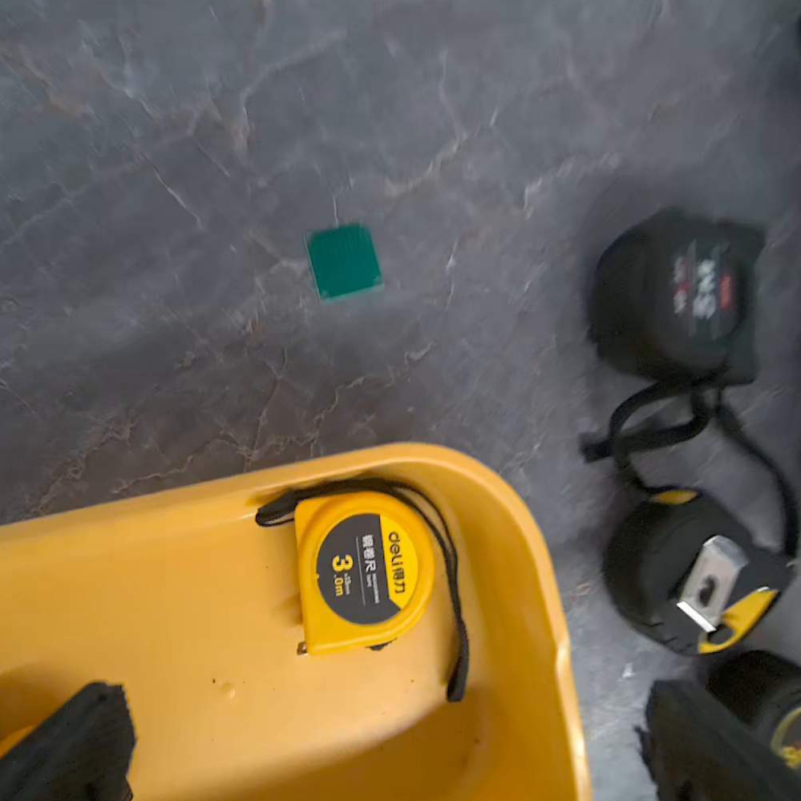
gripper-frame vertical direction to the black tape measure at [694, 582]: down
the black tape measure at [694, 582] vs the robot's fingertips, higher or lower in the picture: higher
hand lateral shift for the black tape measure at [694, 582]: 13.3 cm right
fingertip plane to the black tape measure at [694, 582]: 10.9 cm
